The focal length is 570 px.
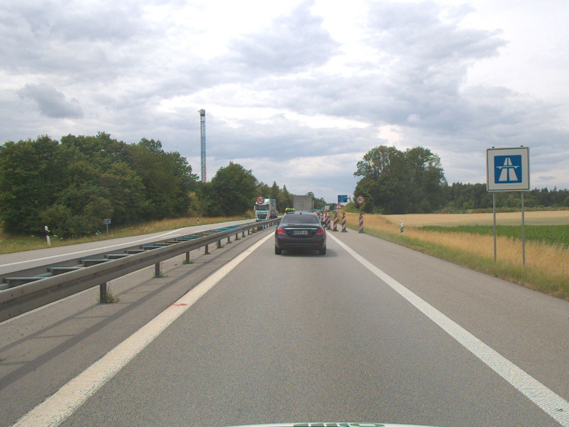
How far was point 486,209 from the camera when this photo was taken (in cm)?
1725

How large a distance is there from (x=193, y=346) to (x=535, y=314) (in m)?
5.14

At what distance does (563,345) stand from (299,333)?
307 cm

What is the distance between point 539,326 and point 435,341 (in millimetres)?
1830

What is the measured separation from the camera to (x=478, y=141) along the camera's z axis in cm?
1724

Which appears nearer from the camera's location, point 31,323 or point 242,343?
point 242,343

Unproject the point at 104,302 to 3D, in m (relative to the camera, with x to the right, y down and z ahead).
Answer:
(-3.09, 1.46, 10.00)

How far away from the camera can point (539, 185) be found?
55.5 feet

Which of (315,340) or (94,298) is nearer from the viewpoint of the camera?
(315,340)

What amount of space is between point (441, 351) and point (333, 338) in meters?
1.26

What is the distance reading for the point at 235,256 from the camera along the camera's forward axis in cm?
1921

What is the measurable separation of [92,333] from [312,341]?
109 inches

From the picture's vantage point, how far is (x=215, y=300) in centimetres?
967

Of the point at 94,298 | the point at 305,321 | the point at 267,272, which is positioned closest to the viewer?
the point at 305,321

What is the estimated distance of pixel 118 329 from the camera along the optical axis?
293 inches

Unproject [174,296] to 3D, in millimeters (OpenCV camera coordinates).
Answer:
(-1938, 1391, 10242)

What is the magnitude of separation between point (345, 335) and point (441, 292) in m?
4.33

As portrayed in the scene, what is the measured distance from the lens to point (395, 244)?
25.8 m

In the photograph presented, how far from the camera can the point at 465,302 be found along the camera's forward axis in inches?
371

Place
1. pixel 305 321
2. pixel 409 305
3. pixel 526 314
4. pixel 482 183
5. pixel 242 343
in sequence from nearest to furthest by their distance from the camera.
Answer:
pixel 242 343
pixel 305 321
pixel 526 314
pixel 409 305
pixel 482 183

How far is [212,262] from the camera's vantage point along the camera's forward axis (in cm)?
1714

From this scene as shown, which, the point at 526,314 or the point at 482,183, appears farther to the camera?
the point at 482,183

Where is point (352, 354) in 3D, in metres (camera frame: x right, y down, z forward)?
(0.73, 1.42, 6.07)
